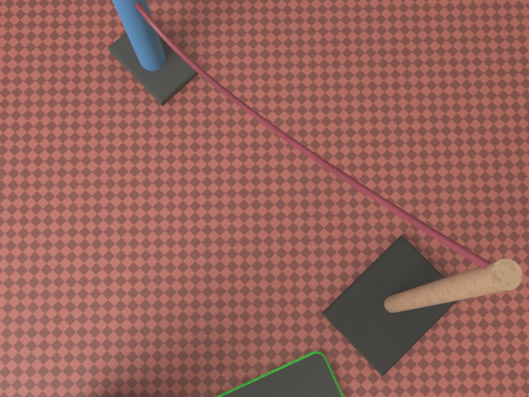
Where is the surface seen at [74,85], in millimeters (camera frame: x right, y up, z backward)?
(-206, 123, -822)

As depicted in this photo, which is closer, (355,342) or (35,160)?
(355,342)

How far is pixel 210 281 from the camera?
0.78 meters

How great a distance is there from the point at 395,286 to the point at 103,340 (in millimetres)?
303

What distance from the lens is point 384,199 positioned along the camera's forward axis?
495 millimetres

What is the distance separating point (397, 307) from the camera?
70.3cm

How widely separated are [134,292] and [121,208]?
0.293ft

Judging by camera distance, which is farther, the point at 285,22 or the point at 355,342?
the point at 285,22

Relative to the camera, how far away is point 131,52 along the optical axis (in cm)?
81.3

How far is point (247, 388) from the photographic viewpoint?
0.76 metres

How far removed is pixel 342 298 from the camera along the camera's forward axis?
766mm

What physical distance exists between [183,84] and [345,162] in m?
0.19

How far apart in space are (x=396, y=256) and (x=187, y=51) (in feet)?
1.04

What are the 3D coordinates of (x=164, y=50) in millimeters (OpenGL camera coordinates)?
(-107, 159, -814)

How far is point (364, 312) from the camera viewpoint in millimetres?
764

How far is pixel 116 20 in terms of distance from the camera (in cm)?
83.6

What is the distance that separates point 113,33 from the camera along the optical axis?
0.83 meters

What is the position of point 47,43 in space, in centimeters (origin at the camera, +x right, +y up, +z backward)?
(-23.9, 17.0, -83.1)

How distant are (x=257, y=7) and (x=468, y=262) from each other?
0.36 meters

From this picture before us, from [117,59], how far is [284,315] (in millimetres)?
328
